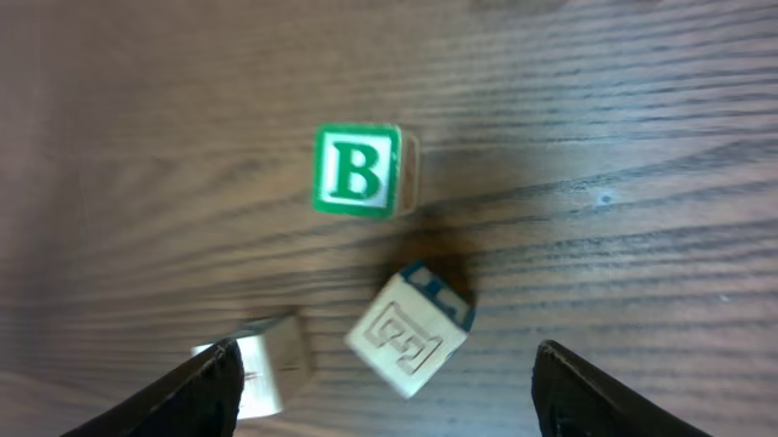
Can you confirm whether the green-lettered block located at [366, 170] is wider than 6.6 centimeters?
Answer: no
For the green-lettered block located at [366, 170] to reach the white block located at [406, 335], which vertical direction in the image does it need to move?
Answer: down
